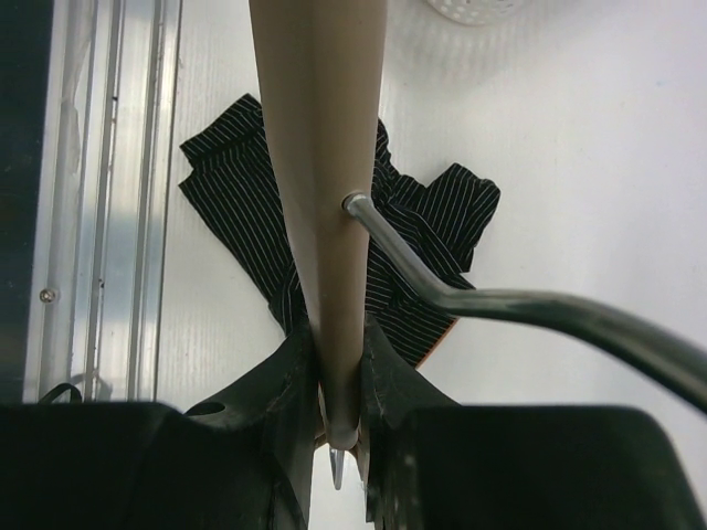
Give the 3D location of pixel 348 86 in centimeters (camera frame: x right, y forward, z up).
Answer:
(-0.1, 6.6, 2.8)

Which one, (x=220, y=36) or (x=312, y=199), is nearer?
(x=312, y=199)

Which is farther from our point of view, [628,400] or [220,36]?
[628,400]

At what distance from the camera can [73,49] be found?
320 millimetres

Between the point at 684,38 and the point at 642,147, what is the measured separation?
113 millimetres

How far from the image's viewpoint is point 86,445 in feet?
0.108

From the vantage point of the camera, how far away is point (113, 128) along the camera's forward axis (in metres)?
0.322

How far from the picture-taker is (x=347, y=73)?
0.213 feet

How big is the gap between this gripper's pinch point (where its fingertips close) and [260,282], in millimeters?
189

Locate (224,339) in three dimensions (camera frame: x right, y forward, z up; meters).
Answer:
(-0.098, 0.327, -0.053)

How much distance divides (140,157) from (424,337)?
251 mm

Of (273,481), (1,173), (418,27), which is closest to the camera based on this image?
(273,481)

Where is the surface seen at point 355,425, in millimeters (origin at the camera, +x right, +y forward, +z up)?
(0, 124, -45)

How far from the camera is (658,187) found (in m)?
0.385

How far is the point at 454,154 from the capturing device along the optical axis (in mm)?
359

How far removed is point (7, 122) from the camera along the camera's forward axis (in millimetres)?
311

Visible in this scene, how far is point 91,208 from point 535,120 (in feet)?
1.183

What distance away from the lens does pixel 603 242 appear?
0.375 meters

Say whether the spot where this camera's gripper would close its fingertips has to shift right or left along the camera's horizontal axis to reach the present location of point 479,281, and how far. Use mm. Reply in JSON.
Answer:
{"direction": "right", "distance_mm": 107}

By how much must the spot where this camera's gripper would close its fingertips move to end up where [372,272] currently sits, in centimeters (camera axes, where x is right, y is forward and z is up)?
(1.7, 15.2, 1.7)

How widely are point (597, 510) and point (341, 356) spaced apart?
0.083 metres

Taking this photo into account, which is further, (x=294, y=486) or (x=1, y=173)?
(x=1, y=173)

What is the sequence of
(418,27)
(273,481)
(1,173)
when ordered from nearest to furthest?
1. (273,481)
2. (1,173)
3. (418,27)

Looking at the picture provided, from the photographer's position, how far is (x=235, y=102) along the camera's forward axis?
32.0 cm

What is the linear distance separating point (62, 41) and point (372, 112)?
35.9cm

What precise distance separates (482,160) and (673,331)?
229 mm

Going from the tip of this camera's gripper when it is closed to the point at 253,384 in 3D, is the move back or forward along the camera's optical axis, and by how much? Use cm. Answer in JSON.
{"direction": "back", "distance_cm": 6.1}
